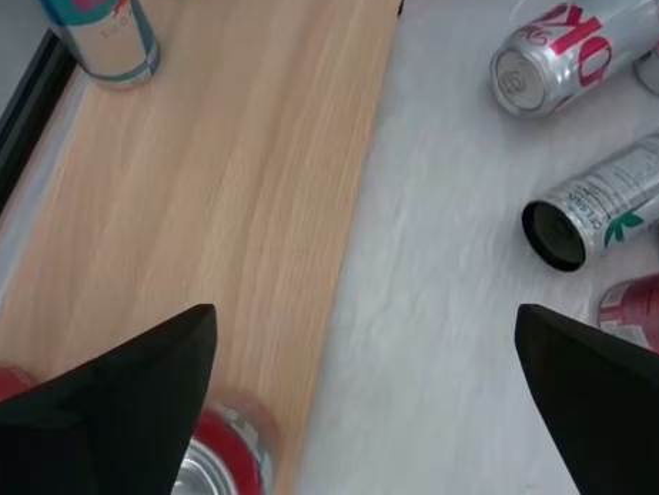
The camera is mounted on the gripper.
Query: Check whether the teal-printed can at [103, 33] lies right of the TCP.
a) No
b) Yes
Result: a) No
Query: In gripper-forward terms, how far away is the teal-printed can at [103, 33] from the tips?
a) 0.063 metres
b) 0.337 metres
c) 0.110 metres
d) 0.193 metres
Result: d) 0.193 metres
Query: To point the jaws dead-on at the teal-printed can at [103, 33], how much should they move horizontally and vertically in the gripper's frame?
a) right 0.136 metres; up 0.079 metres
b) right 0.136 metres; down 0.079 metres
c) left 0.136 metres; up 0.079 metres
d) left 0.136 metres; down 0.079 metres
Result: c) left 0.136 metres; up 0.079 metres
